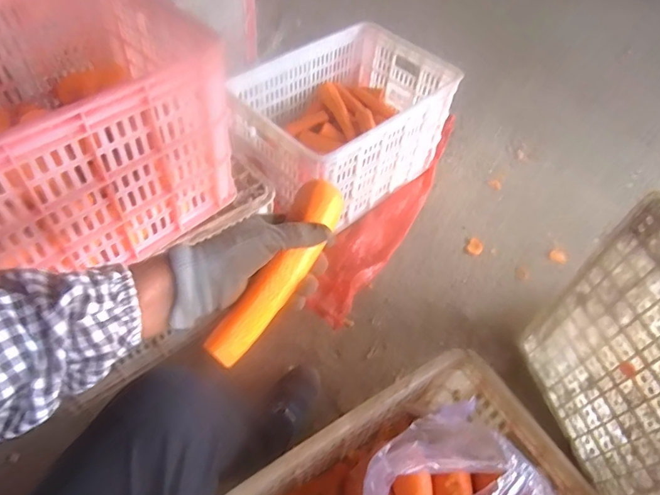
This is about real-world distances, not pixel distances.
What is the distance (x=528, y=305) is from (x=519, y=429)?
459mm

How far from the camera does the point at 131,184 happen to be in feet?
1.928

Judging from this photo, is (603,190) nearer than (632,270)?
No

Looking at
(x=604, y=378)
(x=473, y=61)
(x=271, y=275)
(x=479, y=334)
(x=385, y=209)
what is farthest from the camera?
(x=473, y=61)

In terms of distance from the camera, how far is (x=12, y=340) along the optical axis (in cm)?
28.3

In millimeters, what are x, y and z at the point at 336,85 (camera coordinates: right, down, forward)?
(17, -412, 1148)

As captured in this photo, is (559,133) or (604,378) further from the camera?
(559,133)

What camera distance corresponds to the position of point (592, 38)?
175.4cm

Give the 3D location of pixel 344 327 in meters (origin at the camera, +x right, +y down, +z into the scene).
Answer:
(0.031, 0.167, 0.943)

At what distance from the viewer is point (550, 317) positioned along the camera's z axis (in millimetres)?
839

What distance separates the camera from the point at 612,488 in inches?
29.81

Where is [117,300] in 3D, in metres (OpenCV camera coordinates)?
(-0.151, 0.038, 0.322)

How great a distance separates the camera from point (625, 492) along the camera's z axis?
0.729m

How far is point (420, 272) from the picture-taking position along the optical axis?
3.416 feet

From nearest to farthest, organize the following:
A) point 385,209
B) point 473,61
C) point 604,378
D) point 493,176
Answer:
point 604,378 → point 385,209 → point 493,176 → point 473,61

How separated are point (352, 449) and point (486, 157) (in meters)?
0.896

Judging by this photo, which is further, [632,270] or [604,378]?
[604,378]

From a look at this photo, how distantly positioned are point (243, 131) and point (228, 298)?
0.713 m

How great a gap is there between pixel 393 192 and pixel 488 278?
1.034 ft

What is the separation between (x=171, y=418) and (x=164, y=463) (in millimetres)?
39

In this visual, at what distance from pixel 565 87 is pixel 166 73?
142.0cm

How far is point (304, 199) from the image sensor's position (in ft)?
1.368

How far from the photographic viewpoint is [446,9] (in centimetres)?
179.0
